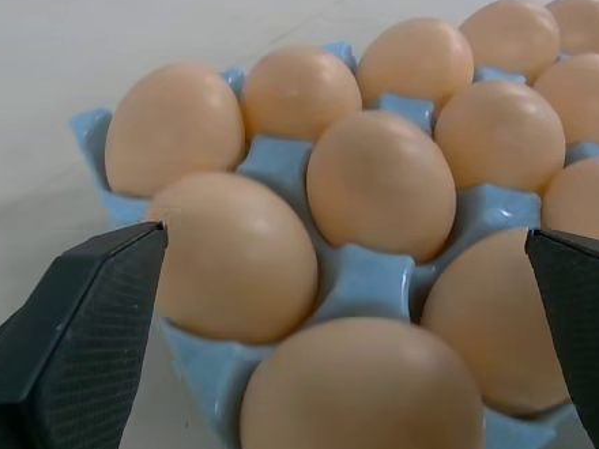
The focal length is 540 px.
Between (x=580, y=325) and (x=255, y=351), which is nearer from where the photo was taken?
(x=580, y=325)

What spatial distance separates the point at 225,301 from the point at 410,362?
0.134ft

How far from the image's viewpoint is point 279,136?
15.7cm

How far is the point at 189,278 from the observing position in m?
0.114

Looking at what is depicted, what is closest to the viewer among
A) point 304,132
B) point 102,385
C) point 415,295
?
point 102,385

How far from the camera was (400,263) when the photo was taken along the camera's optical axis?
12.7 centimetres

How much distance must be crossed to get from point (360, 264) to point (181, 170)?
55mm

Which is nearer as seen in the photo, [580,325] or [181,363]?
[580,325]

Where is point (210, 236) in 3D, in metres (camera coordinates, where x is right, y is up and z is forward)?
(-0.019, -0.002, 0.115)

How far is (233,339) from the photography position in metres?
0.115

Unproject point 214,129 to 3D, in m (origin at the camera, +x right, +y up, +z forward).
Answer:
(-0.023, 0.026, 0.147)

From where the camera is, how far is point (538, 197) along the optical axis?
14.4cm

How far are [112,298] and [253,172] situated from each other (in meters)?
0.071

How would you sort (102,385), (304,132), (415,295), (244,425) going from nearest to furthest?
(102,385), (244,425), (415,295), (304,132)

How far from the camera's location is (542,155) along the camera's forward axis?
0.470 feet

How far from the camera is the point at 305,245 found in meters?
0.127

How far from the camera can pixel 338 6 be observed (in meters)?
0.306

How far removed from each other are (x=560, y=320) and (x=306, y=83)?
0.324 feet

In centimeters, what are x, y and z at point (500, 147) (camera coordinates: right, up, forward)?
(5.4, 2.1, 14.3)

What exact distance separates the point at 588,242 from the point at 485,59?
117 millimetres

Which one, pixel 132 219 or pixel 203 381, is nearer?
pixel 203 381

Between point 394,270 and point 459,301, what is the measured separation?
0.017 m

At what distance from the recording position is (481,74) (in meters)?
0.183
